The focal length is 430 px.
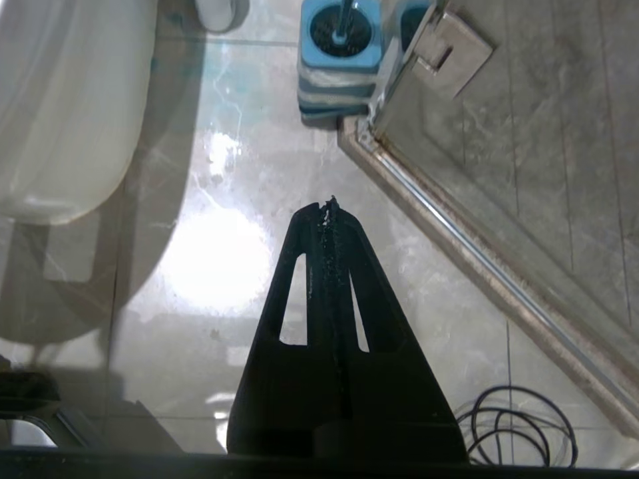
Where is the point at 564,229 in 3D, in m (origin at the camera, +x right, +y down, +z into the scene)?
(0.301, -0.012, 0.557)

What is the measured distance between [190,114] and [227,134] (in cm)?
6.7

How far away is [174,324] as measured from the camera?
60.3cm

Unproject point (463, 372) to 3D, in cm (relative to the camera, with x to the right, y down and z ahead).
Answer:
(19.9, 18.5, 61.7)

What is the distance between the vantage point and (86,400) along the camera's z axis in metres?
0.576

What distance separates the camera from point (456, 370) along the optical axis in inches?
24.27

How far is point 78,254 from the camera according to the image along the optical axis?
0.609m

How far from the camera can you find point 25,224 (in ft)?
2.006

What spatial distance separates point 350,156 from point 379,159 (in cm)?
5.4

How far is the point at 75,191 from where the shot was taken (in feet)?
1.774

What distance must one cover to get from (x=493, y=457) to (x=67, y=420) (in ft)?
1.732

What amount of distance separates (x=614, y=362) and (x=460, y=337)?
0.186 meters

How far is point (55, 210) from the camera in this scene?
56.7 cm

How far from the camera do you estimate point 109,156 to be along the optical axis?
56.9 cm

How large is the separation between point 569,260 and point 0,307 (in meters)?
0.786

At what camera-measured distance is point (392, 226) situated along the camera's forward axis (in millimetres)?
649

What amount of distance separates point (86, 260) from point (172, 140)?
0.223 metres

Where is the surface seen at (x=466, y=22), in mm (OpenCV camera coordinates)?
(118, -174, 355)
